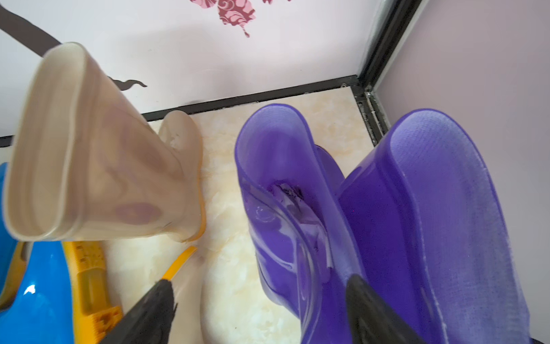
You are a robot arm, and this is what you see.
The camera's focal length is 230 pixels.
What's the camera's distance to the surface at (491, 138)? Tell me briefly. The estimated depth of the surface at (491, 138) from the camera is 317 millimeters.
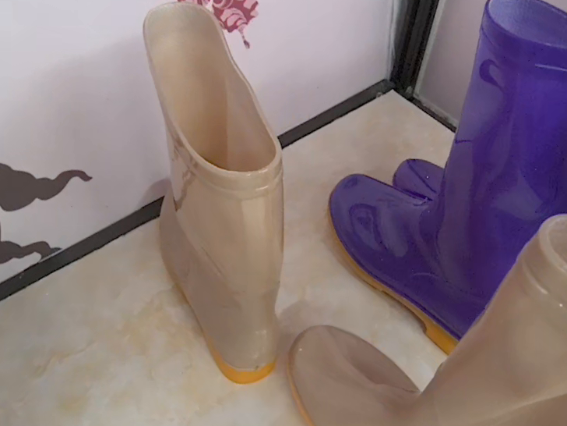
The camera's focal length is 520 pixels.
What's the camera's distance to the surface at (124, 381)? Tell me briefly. The estimated depth of the surface at (124, 381) from the camera is 459 millimeters.
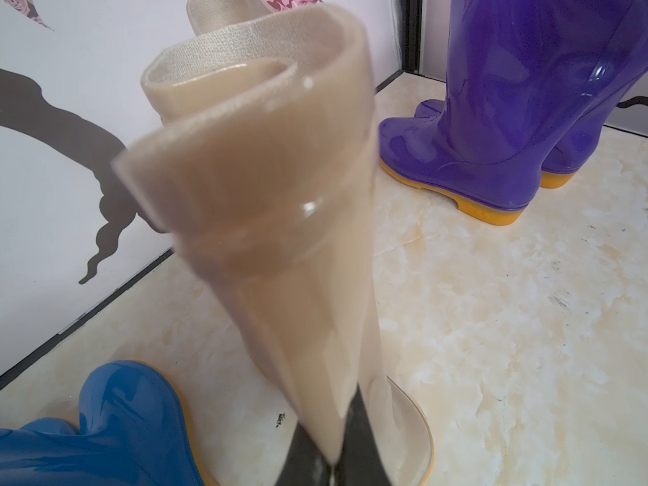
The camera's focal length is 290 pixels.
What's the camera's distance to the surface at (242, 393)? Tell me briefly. The estimated depth of the surface at (242, 393) from the camera is 315 millimeters.
